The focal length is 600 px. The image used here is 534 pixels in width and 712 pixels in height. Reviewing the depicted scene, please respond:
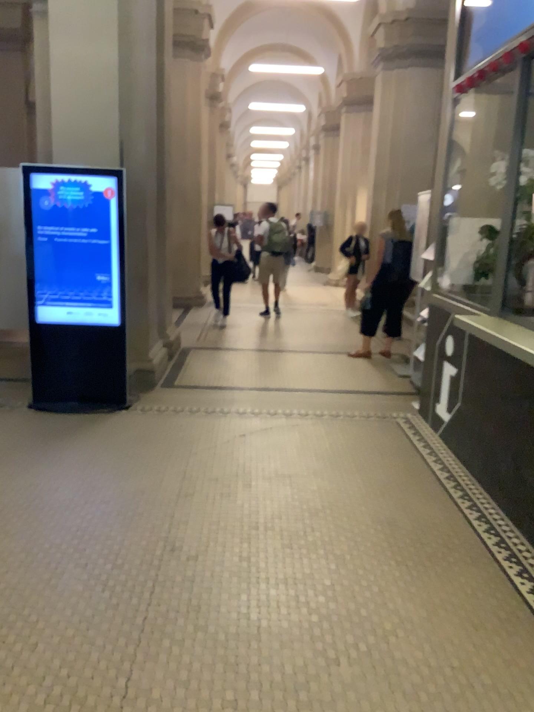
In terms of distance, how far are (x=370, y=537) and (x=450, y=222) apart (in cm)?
281

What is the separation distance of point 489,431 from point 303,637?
5.76 feet

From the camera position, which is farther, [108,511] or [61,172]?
[61,172]

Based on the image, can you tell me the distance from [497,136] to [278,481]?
2.58 meters

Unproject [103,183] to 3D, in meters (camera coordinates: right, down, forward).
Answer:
(-1.22, -1.23, 4.47)

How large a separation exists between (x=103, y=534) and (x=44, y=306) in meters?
2.31

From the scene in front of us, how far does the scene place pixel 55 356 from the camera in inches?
175

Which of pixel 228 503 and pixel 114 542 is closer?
pixel 114 542

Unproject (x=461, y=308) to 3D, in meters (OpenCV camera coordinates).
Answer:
(1.20, -0.24, 3.66)

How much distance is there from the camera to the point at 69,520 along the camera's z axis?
295 cm

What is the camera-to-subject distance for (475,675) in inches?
79.9

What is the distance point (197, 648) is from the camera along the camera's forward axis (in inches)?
83.2

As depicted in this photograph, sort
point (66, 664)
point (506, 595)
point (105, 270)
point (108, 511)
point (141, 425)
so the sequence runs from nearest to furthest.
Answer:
point (66, 664), point (506, 595), point (108, 511), point (141, 425), point (105, 270)

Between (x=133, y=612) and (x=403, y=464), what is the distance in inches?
80.7

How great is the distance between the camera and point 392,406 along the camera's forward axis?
493 centimetres

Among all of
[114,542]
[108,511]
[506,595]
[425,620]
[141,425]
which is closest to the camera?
[425,620]

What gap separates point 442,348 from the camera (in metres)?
4.18

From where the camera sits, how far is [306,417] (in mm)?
4602

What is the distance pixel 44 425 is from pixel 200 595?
2.31 meters

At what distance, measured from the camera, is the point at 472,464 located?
141 inches

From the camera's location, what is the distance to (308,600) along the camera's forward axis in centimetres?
240

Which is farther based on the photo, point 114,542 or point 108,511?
point 108,511

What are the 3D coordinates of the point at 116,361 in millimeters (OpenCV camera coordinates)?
(-1150, 103, 4621)
